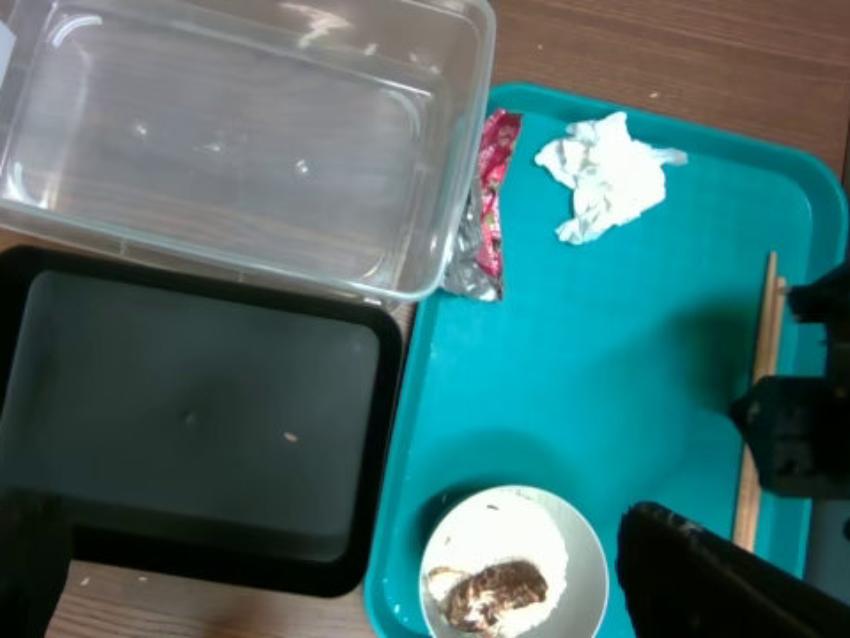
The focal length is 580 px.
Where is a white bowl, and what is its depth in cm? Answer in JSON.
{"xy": [477, 516], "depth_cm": 39.3}
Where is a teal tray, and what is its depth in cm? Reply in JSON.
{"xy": [571, 387], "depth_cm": 41.7}
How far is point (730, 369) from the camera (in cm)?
42.6
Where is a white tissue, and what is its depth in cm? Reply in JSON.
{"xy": [606, 165], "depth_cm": 40.3}
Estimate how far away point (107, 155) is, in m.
0.407
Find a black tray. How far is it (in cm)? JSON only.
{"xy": [177, 397], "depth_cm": 39.6}
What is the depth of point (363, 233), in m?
0.416
